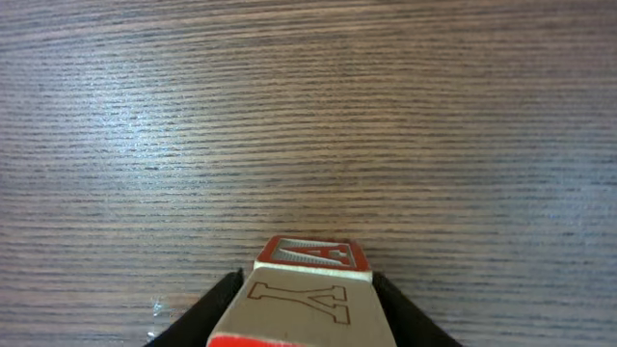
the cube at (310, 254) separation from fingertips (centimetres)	1.5
